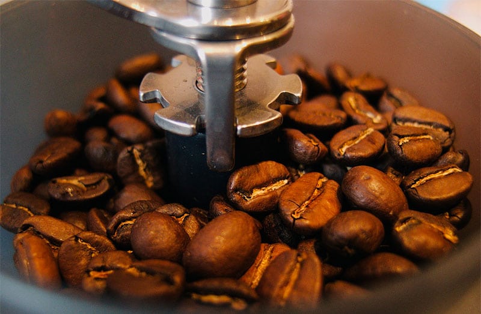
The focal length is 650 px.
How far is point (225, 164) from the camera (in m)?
0.11
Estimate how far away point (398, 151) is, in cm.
11.8
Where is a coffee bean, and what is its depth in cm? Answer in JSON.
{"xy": [148, 281], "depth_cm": 9.2}
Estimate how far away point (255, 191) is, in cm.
11.6
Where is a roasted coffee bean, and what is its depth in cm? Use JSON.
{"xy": [380, 268], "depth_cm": 9.7}
